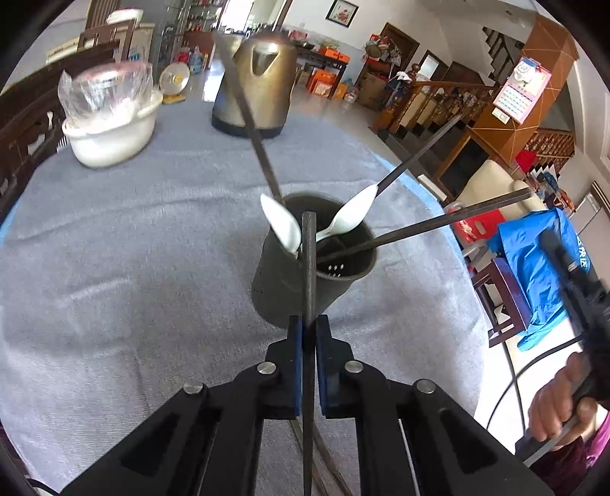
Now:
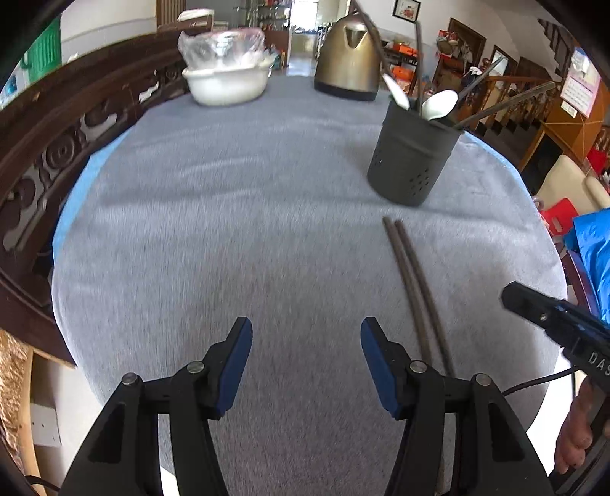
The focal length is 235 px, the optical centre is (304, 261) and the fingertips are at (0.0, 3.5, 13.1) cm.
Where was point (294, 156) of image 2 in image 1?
[168, 270]
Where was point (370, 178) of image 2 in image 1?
[254, 300]
